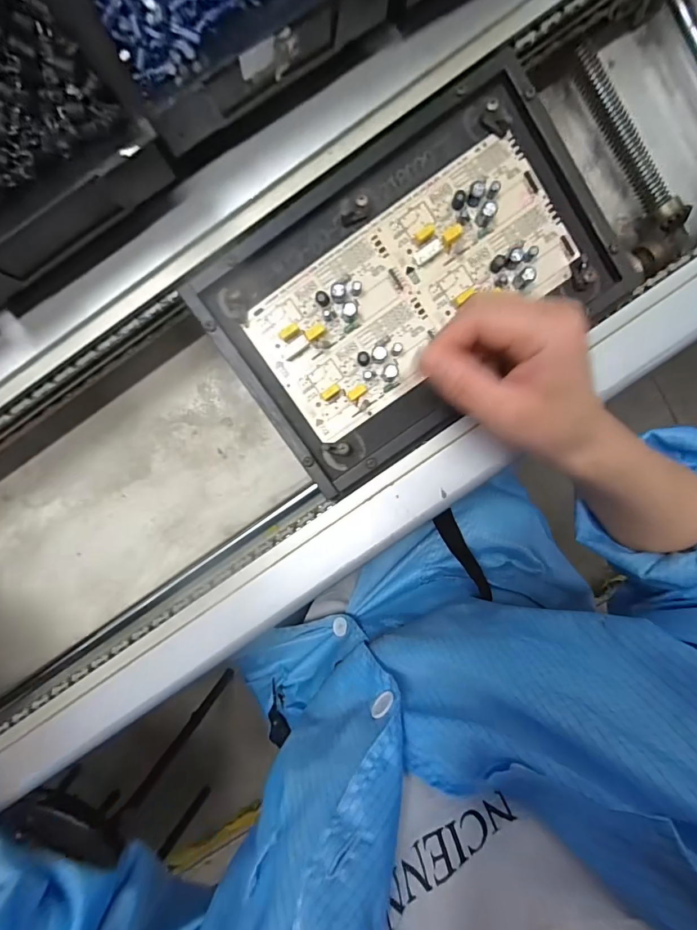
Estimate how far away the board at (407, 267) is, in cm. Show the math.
Endpoints: (252, 396), (577, 165)
Physical span ≈ 26.5 cm
Span in pixels = sqrt((577 - 252)^2 + (396 - 165)^2) = 399 px
Focal length ≈ 440 px
Depth = focal length * physical span / span in pixels = 440 * 26.5 / 399 = 29.2 cm
